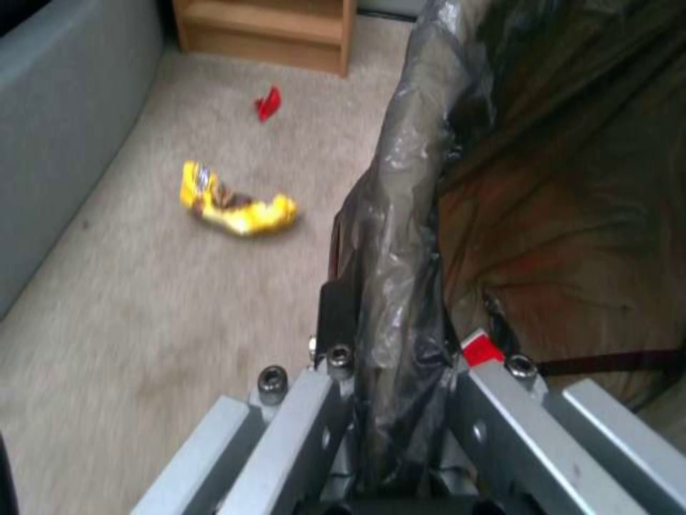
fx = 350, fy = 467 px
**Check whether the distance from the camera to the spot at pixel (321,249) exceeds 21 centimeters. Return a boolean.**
true

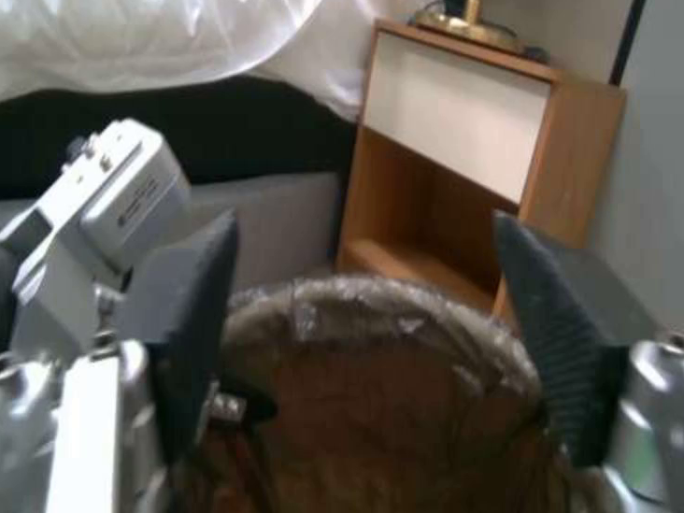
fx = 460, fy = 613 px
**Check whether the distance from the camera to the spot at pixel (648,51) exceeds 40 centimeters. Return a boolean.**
true

